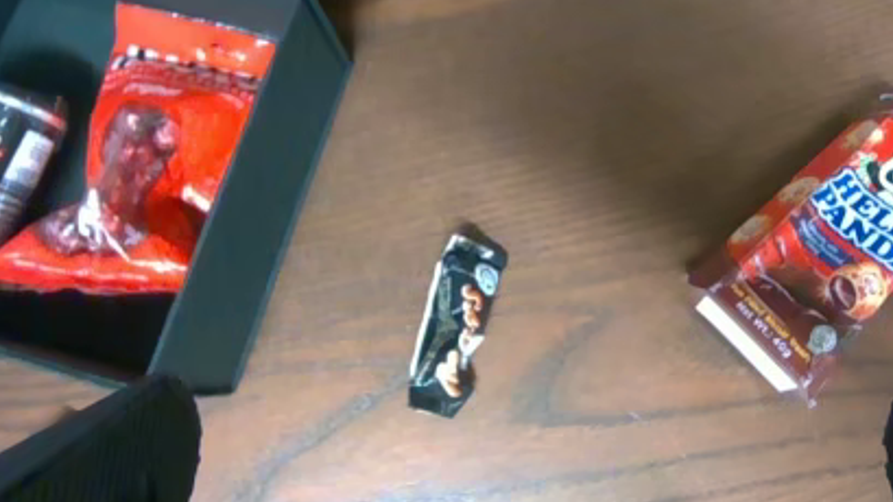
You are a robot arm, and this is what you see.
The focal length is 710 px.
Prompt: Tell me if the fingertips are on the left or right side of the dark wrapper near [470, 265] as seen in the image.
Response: Right.

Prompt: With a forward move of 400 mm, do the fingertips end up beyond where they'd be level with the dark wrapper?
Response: Yes.

